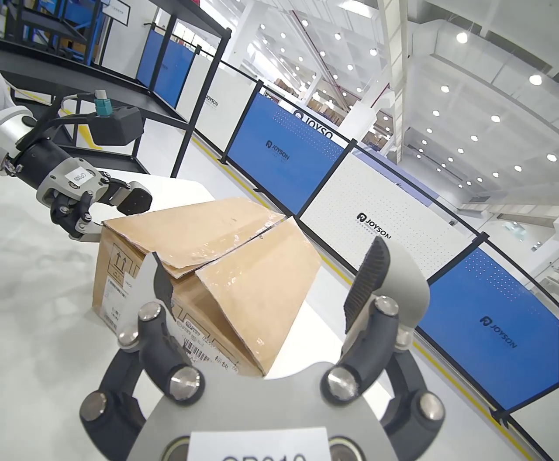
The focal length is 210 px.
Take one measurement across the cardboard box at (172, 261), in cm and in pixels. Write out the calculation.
Actual size ≈ 26.3 cm
Endpoints: (101, 235), (298, 309)
Size in the image = √((298 − 101)² + (309 − 235)²) = 210 px
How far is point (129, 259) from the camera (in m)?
0.235
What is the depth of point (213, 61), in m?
0.703
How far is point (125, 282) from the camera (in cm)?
25.1
